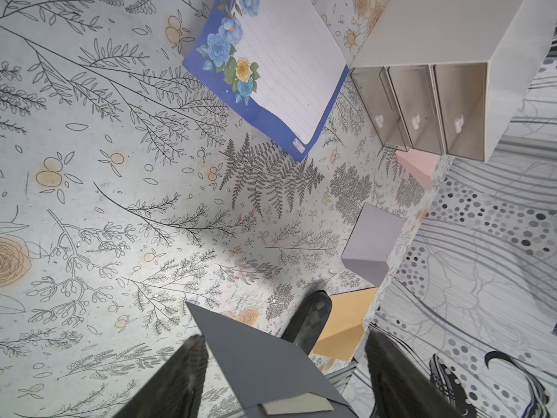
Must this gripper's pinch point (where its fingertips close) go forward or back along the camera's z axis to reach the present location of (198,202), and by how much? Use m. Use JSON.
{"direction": "forward", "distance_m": 0.144}

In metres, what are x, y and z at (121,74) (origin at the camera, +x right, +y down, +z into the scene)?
(-0.112, -0.090, 0.170)

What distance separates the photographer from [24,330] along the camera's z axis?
188 millimetres

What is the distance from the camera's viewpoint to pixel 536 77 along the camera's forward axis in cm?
43.3

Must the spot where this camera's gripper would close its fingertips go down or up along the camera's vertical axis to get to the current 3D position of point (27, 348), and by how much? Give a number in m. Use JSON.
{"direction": "down", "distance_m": 0.055}

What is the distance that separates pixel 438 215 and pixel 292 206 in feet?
1.976

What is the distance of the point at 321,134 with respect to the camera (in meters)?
0.310

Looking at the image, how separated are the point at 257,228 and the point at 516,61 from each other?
31.9 cm

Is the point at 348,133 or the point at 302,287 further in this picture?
the point at 302,287

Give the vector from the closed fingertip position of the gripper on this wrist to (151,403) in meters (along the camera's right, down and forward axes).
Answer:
(-0.037, 0.000, -0.029)

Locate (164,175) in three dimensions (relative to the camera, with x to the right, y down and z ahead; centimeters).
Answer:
(-10.1, -2.8, 21.1)

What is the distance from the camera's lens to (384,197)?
0.477 m

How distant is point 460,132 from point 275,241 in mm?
261

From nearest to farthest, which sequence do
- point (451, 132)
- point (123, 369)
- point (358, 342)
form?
point (123, 369) < point (451, 132) < point (358, 342)

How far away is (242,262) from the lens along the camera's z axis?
0.991 ft

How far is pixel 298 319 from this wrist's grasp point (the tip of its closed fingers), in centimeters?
34.2

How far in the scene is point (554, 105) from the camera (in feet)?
1.525

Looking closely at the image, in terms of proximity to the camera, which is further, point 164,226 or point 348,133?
point 348,133

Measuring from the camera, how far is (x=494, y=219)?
0.616 m

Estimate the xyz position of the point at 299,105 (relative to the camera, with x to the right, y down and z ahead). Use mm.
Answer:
(24, -109, 263)

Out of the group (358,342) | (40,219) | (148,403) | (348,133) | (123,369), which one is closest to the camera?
(148,403)

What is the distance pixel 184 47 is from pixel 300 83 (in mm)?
121

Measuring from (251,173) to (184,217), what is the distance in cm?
8.3

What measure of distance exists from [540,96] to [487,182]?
0.776ft

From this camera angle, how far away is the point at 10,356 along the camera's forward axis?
18.9 cm

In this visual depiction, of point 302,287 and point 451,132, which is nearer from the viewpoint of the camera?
point 451,132

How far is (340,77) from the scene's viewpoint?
29.0 cm
